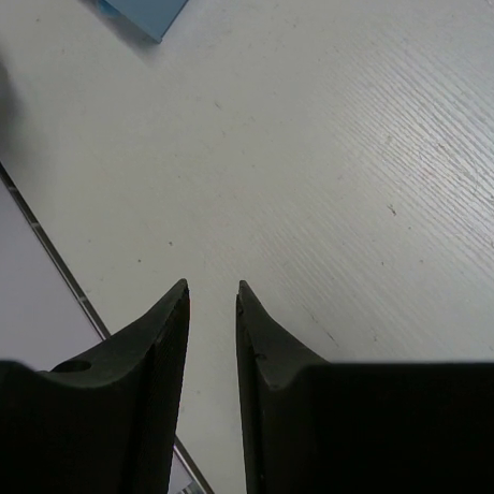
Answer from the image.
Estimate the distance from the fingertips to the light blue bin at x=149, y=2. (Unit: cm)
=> 28.3 centimetres.
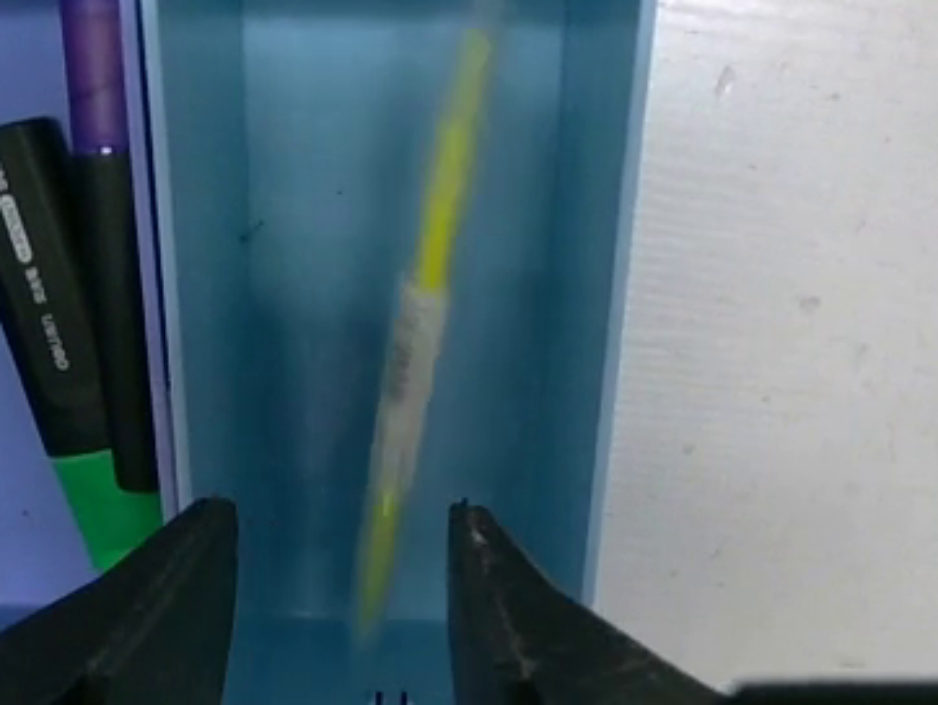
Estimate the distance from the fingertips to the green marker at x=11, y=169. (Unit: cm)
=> 11.3 centimetres.
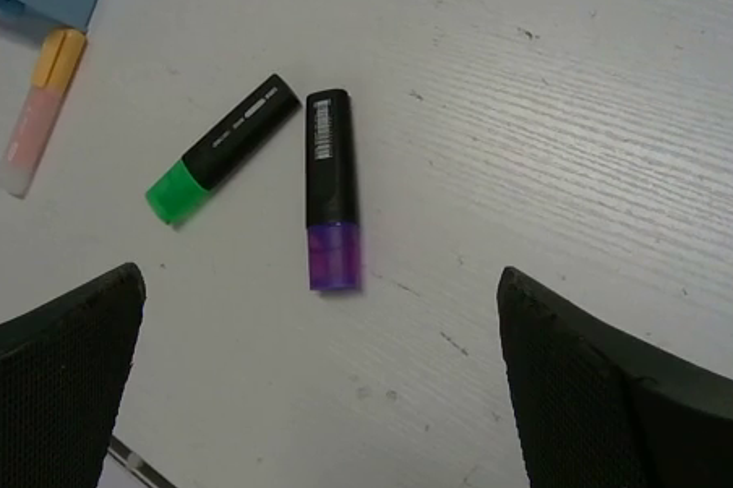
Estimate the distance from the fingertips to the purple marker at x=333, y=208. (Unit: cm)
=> 17.1 centimetres.
